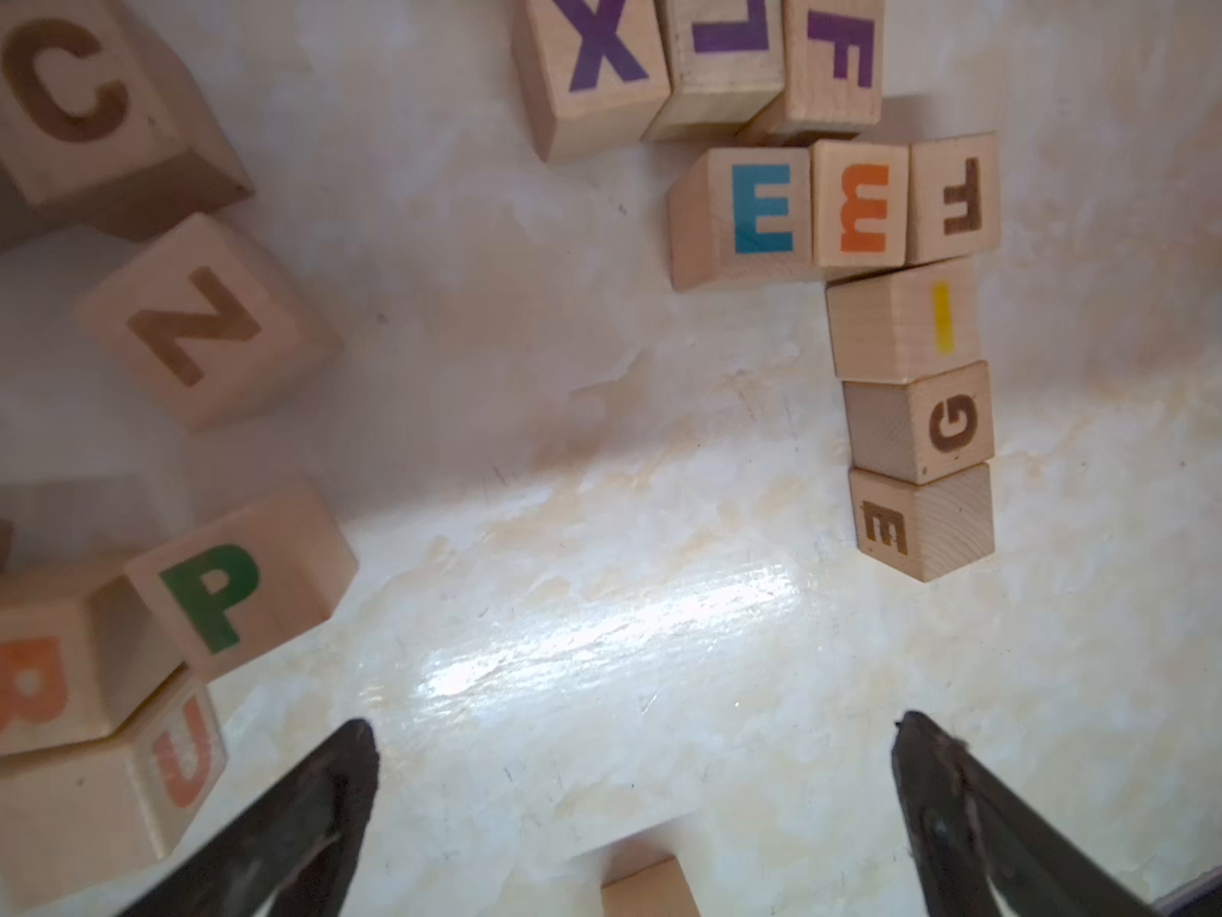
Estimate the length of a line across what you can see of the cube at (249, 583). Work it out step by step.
Real span ≈ 2.9 cm
Opposite edges: (218, 519), (280, 644)
Span in the image = √((280 - 218)² + (644 - 519)²) = 140 px
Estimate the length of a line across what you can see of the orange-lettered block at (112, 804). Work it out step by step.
Real span ≈ 3.0 cm
Opposite edges: (81, 744), (144, 867)
Span in the image = √((144 - 81)² + (867 - 744)²) = 138 px
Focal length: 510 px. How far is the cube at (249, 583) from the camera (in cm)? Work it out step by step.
Distance = focal length · real span / span in the image = 510 · 2.9 / 140 = 10.6 cm
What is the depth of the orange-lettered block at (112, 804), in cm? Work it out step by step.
Distance = focal length · real span / span in the image = 510 · 3.0 / 138 = 11.1 cm
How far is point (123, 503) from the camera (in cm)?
12.7
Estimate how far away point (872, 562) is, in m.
0.19
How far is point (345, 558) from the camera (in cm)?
13.8
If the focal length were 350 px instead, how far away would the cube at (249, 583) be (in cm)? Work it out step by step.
Distance = focal length · real span / span in the image = 350 · 2.9 / 140 = 7.2 cm
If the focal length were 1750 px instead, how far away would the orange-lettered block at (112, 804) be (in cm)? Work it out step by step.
Distance = focal length · real span / span in the image = 1750 · 3.0 / 138 = 38.0 cm
